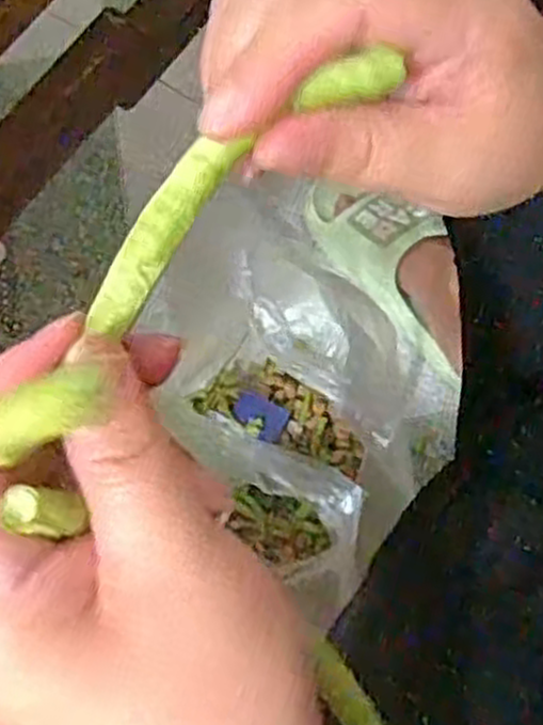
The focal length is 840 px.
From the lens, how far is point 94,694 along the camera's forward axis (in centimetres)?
16.5

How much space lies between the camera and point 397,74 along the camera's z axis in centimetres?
17.4

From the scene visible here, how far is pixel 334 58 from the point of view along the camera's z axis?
0.171 m

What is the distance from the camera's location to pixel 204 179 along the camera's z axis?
18.4 cm

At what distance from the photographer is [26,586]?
16.9 cm

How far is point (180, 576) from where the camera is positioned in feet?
0.555

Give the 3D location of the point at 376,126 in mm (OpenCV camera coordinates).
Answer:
(24, -54, 186)

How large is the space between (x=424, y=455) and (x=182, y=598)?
15.41 inches

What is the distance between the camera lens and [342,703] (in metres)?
0.247

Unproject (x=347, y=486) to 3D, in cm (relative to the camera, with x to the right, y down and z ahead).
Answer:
(5.0, 7.9, 59.4)

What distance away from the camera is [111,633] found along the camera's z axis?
16.7cm

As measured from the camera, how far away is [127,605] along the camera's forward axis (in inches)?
6.63

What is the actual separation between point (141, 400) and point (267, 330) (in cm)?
30.0

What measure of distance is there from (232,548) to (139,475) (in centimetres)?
2.4

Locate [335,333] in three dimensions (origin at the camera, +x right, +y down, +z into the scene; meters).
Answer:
(0.035, -0.018, 0.471)
